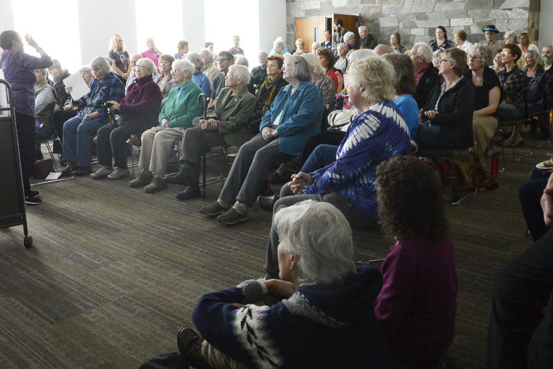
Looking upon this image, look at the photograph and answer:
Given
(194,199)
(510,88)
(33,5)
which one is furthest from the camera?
(33,5)

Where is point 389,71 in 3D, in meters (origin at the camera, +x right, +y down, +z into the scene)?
(0.61, -0.61, 2.88)

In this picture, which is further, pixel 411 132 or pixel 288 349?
pixel 411 132

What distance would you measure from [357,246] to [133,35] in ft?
28.6

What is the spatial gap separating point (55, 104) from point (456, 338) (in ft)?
18.4

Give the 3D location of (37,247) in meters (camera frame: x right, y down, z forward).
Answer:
(-1.61, 0.43, 3.59)

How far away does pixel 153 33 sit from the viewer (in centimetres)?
1126

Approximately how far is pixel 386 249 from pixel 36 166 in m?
4.00

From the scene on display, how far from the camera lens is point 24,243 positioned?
3613 millimetres

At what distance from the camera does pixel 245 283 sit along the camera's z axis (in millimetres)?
1633

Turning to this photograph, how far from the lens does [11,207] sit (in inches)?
141

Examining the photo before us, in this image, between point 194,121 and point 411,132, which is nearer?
point 411,132

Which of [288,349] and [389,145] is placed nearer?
[288,349]

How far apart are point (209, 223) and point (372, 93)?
5.81ft

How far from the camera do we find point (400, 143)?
276 cm

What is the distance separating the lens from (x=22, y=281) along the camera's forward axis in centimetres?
303

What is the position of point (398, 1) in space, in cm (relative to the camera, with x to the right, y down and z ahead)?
(277, -417, 1216)

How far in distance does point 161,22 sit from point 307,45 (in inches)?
153

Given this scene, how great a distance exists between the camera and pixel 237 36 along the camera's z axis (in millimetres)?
11810

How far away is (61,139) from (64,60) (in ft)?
12.6

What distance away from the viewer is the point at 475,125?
4794 mm

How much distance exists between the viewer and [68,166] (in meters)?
5.95

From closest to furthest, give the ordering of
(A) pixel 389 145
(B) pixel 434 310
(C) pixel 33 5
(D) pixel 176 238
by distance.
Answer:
(B) pixel 434 310
(A) pixel 389 145
(D) pixel 176 238
(C) pixel 33 5
